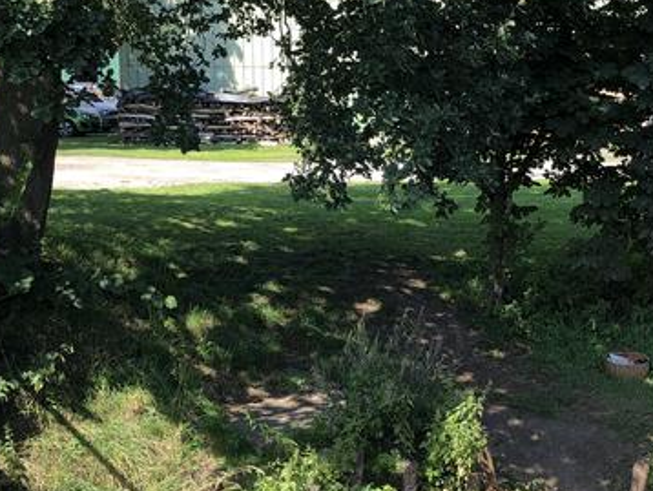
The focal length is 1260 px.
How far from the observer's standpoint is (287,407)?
1383 centimetres

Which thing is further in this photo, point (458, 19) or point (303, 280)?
point (303, 280)

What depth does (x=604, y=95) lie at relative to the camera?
53.2ft

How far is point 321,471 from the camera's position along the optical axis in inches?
482

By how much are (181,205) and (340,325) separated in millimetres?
5312

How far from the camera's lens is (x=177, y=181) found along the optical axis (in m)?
23.3

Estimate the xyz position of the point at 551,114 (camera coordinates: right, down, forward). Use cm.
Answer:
(289, -167, 1616)

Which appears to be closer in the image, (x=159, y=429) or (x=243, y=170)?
(x=159, y=429)

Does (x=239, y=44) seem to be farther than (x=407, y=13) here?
Yes

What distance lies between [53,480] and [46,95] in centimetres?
368

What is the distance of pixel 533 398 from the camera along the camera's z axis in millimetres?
14670

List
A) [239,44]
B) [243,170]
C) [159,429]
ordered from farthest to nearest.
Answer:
[239,44] > [243,170] > [159,429]

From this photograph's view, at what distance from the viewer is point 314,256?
17579mm

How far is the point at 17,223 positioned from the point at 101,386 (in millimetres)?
2158

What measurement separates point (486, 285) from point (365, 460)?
5188mm

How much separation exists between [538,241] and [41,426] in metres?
9.63

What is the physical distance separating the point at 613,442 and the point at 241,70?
1036 inches

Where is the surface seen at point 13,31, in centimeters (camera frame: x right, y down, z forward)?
(-256, -174, 1047)

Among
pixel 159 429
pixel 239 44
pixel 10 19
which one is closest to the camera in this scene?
pixel 10 19

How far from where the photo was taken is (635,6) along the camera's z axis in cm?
1617

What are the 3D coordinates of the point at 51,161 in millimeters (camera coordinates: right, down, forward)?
(-3092, -936, 14314)

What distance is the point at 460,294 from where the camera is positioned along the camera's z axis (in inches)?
669

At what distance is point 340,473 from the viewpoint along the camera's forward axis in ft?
40.5
